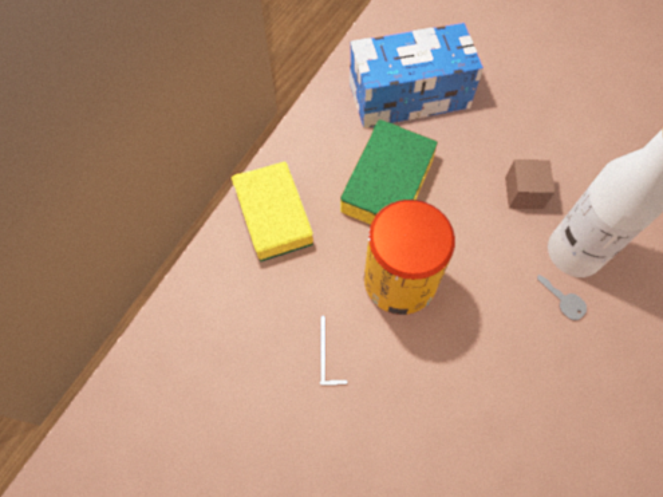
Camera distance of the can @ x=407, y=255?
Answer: Somewhere near 49.4 centimeters.
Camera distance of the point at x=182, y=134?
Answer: Somewhere near 123.1 centimeters.
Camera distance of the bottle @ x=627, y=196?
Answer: Somewhere near 46.4 centimeters.
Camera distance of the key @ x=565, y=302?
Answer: Somewhere near 58.7 centimeters.
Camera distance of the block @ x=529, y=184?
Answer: Somewhere near 60.0 centimeters.
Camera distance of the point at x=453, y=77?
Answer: Somewhere near 62.0 centimeters.
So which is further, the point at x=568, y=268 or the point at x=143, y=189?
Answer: Probably the point at x=143, y=189.
